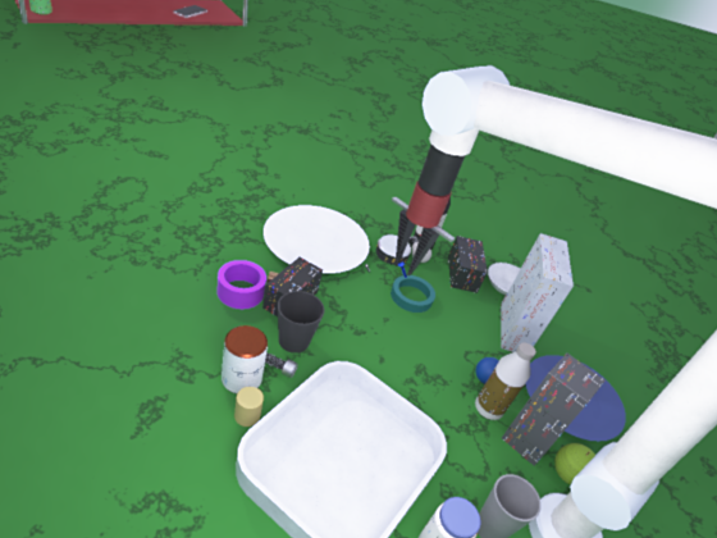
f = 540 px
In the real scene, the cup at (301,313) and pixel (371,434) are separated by 27.9 centimeters, point to point.
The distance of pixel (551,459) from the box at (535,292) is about 31.9 centimeters.
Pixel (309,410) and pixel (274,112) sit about 118.1 centimeters from each other.
